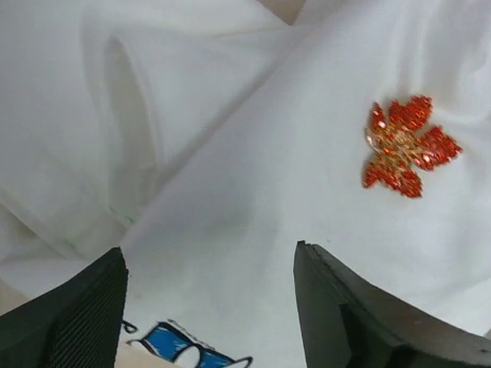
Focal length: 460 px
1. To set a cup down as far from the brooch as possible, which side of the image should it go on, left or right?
Left
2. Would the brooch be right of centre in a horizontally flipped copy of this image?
No
